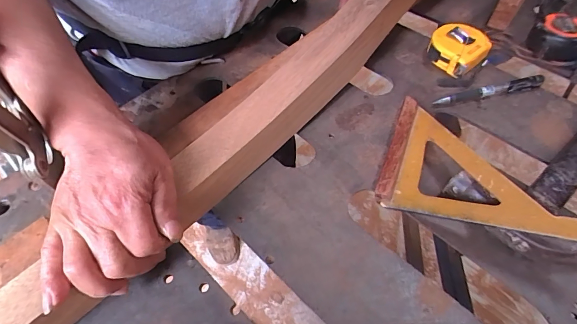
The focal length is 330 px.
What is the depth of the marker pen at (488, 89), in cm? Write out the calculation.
Opposite edges: (432, 103), (544, 80)
Real span across the view: about 14.3 cm
Span in pixels = sqrt((544 - 432)^2 + (103 - 80)^2) = 114 px
Distance = focal length * real span / span in pixels = 330 * 14.3 / 114 = 41.4 cm
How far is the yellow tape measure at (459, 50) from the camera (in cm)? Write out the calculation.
Opposite edges: (433, 31), (480, 63)
Real span across the view: about 7.6 cm
Span in pixels = sqrt((480 - 433)^2 + (63 - 31)^2) = 57 px
Distance = focal length * real span / span in pixels = 330 * 7.6 / 57 = 44.0 cm
